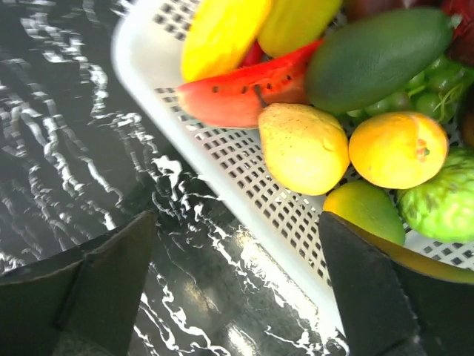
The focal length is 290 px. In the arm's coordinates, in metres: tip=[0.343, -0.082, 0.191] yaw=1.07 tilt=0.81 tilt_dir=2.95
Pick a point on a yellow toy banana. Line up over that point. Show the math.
Yellow toy banana: at (226, 26)
Spot straight below the gripper: (279, 188)
Error right in the image ~ -0.036 m
Error up in the image ~ 0.133 m
Image right, in the arm's axes = (cos(yaw), sin(yaw)) = (cos(1.07), sin(1.07)) = (0.480, 0.877)
Image up, in the arm's axes = (-sin(yaw), cos(yaw)) = (-0.877, 0.480)
Move = error right * image right + error up * image up = -0.036 * (0.480, 0.877) + 0.133 * (-0.877, 0.480) = (-0.134, 0.032) m
Goal = tip + move = (0.343, -0.082) + (-0.134, 0.032) = (0.209, -0.050) m
Distance to move = sqrt((-0.134)**2 + 0.032**2) = 0.138 m
Lined up before moving (within 0.02 m)? 0.138 >= 0.02, so no
